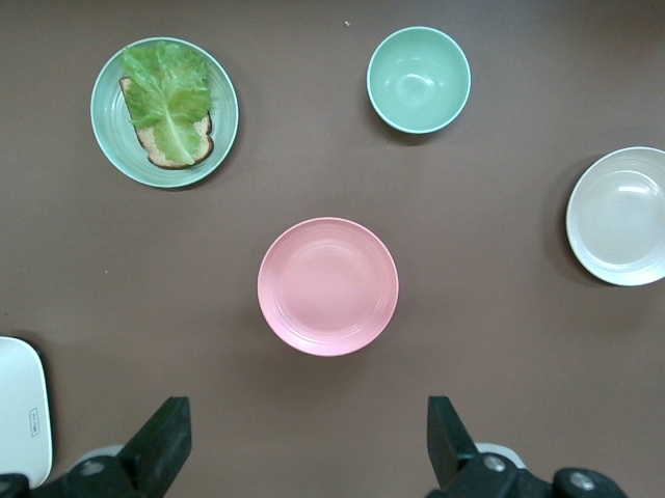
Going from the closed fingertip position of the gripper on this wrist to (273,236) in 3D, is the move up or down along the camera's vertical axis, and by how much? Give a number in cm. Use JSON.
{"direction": "up", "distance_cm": 8.8}

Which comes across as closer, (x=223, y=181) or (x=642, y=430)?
(x=223, y=181)

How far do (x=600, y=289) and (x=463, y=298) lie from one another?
20.5 cm

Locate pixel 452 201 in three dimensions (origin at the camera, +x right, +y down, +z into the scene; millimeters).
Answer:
(169, -75, 581)

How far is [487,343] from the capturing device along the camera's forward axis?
600 millimetres

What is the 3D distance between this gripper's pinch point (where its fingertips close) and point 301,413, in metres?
0.479

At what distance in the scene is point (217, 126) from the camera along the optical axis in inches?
22.13

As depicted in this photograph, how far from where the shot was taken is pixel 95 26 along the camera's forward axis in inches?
21.86

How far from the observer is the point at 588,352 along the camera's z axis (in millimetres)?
602

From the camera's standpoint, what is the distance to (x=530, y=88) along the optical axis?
0.568 metres

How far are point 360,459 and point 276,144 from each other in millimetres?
487

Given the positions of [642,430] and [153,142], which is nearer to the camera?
[153,142]

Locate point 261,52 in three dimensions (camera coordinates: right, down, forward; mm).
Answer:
(-104, -282, 560)

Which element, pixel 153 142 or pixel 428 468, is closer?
pixel 153 142

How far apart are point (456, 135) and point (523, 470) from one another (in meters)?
0.535

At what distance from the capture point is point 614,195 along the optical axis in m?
0.572

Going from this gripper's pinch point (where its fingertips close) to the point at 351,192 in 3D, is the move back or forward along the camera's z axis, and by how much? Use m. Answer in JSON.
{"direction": "forward", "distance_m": 0.415}

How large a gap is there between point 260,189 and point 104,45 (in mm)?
294

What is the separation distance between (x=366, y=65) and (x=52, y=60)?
17.28 inches

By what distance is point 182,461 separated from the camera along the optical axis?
143mm

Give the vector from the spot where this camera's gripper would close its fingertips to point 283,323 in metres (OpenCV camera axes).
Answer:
(-0.066, 0.038, 0.417)

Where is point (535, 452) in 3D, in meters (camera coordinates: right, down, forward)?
(0.308, 0.308, 0.614)

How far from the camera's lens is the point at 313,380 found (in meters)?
0.603

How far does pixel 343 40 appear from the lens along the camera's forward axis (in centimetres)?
56.0

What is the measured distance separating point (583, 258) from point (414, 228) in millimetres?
242
